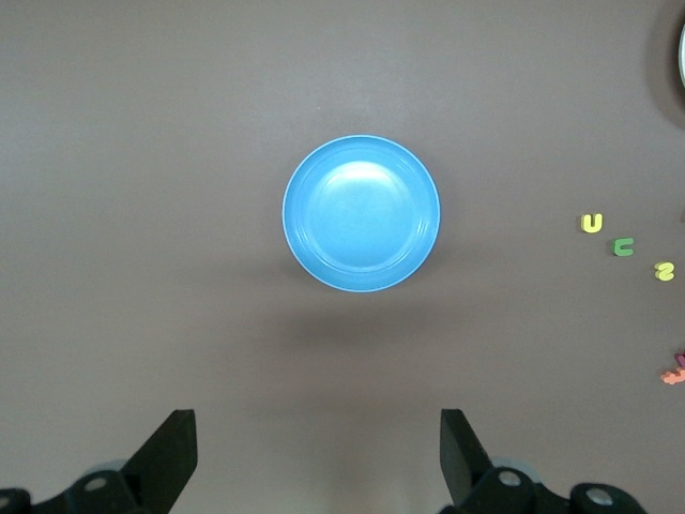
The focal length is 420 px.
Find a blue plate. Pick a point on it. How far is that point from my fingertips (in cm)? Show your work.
Where the fingertips would meet: pixel (319, 418), depth ≈ 16.4 cm
Blue plate: pixel (362, 211), depth ≈ 53.7 cm
Forward = object depth − fingertip depth = 53.7 − 16.4 = 37.3 cm
Right of the fingertips ≈ 3.2 cm
Down from the fingertips ≈ -12.7 cm
Total distance = √(forward² + right² + down²) = √(37.3² + 3.2² + (-12.7)²) = 39.5 cm
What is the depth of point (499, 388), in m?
0.592
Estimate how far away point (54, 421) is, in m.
0.617
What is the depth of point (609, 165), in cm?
52.5
